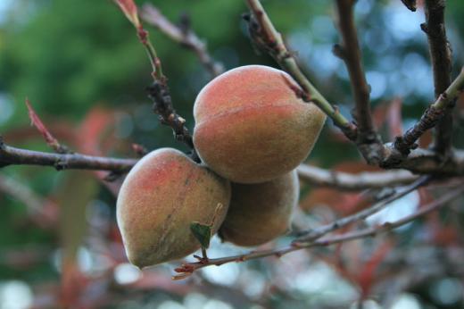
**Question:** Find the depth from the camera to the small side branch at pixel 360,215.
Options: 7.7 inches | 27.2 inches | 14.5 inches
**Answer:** 14.5 inches

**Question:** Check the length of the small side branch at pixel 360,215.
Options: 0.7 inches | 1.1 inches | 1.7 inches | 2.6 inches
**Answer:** 2.6 inches

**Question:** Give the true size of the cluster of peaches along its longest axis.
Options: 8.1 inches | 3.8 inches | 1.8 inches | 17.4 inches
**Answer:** 3.8 inches

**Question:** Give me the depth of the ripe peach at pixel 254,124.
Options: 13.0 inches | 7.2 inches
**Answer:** 13.0 inches

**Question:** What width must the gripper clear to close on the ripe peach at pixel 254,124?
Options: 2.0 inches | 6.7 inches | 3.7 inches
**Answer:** 2.0 inches

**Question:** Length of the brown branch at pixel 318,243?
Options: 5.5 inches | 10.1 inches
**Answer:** 5.5 inches

